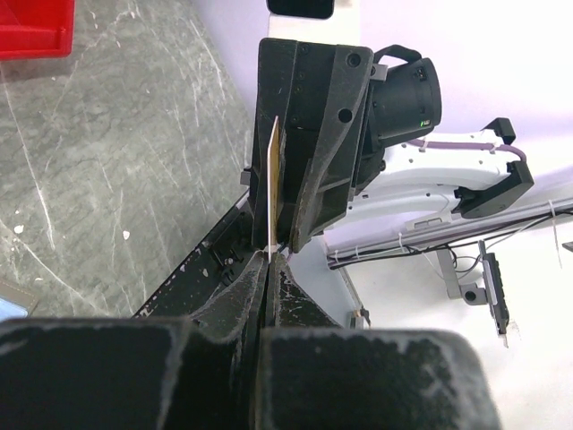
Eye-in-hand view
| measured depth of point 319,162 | 17.5 centimeters |
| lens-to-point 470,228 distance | 74.8 centimeters |
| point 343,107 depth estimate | 18.6 centimeters |
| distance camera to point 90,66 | 41.4 centimeters |
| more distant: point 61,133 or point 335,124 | Point 61,133 |
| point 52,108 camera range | 35.7 centimeters |
